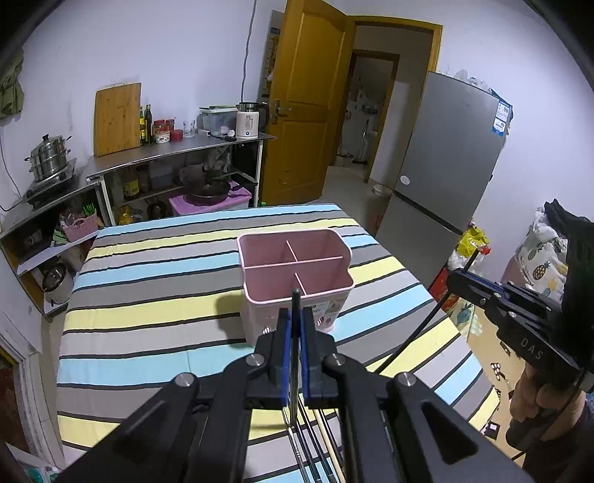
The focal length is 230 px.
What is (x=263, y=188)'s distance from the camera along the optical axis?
1726 millimetres

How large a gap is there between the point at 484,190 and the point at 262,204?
145.7cm

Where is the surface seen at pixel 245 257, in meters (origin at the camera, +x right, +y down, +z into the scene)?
(-0.067, 0.003, 0.312)

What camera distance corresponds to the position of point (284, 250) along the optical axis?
0.333 metres

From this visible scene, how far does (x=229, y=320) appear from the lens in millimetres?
347

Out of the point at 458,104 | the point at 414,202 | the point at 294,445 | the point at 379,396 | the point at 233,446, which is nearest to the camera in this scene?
the point at 233,446

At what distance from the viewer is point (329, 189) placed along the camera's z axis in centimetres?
265.1

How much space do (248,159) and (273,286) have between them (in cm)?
149.4

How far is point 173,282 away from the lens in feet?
1.245

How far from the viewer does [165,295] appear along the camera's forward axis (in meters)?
0.353

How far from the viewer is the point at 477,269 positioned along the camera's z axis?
1089 millimetres

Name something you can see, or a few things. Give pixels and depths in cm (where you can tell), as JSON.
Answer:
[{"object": "steel kitchen shelf", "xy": [178, 148], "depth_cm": 102.5}, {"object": "yellow door", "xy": [305, 100], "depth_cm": 147.7}, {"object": "grey fridge", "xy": [441, 156], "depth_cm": 91.2}, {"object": "striped tablecloth", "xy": [155, 296], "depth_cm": 34.7}, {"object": "black chopstick", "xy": [295, 334]}, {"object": "pink holder", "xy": [293, 267], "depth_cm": 29.9}]

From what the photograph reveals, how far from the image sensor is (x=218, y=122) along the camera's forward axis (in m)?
1.271

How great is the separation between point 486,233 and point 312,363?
1844 mm

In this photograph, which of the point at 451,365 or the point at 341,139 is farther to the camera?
the point at 341,139

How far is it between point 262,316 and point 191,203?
129.9 cm

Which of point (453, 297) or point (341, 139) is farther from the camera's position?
point (341, 139)

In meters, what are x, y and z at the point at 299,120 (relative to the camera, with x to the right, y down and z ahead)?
(0.042, -1.045, 1.562)
